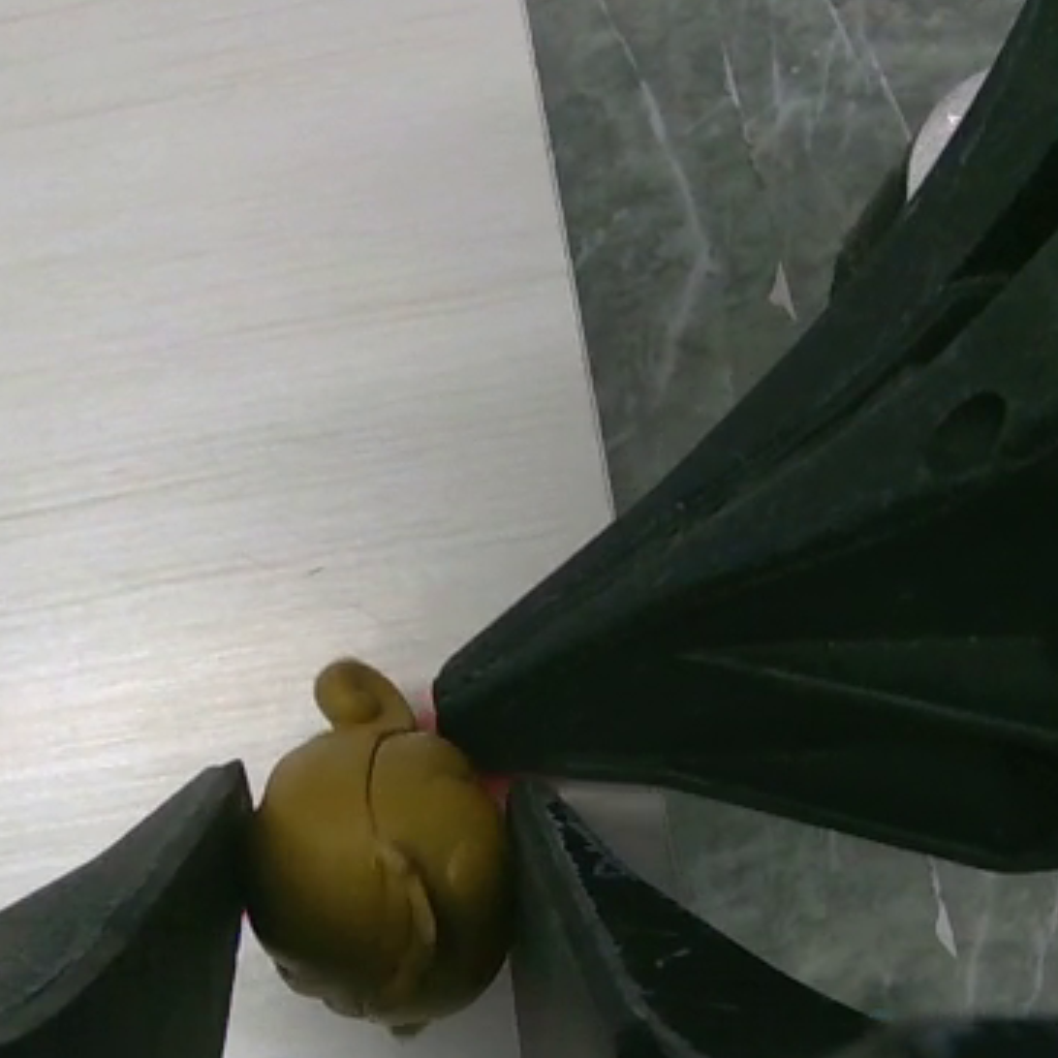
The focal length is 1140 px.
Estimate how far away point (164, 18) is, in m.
0.196
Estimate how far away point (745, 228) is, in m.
0.540
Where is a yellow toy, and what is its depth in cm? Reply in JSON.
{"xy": [379, 908], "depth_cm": 12.5}
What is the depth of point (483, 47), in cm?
19.1
